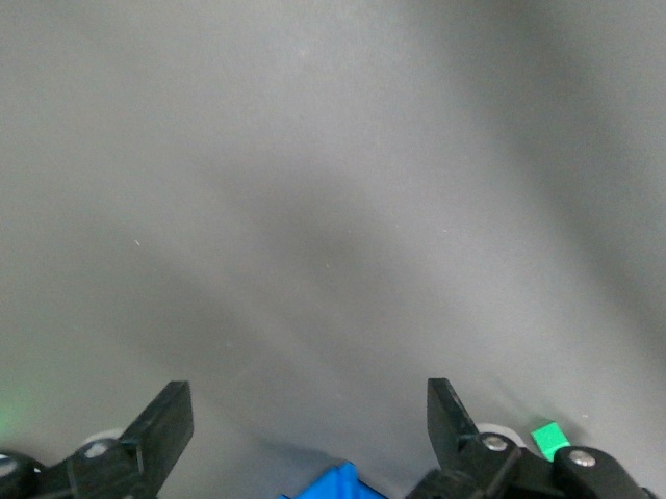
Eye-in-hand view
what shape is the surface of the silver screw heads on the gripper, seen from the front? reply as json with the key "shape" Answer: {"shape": "round"}
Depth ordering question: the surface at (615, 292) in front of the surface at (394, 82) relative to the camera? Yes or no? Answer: no
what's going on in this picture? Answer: a black robot gripper is open over a plain grey surface, with a small green block by its right finger and part of something blue at the bottom edge.
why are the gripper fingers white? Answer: they aren't white, the gripper fingers are black.
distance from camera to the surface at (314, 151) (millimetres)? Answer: 410 millimetres
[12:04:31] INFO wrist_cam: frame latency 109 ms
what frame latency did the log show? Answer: the log showed a frame latency of 109 ms.
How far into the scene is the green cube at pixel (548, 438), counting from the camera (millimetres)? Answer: 541 millimetres
